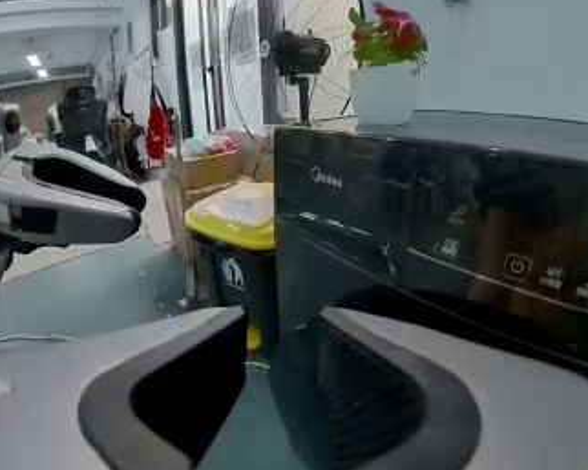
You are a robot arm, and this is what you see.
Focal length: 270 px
Which has the larger depth value, the spot at (x=386, y=130) or the spot at (x=86, y=165)?
the spot at (x=386, y=130)
Estimate the camera's range to the spot at (x=46, y=48).
approximately 310.1 cm
Between the spot at (x=143, y=101) and the spot at (x=236, y=41), which is further from where the shot was taken?
the spot at (x=143, y=101)
What's the depth of the spot at (x=415, y=366) in this frame?
approximately 7.3 cm
I want to know how far the spot at (x=371, y=178) is from the camera.
approximately 23.8 cm
Estimate how far the spot at (x=371, y=178) lies from the spot at (x=236, y=41) in the physical scene.
approximately 217.2 cm
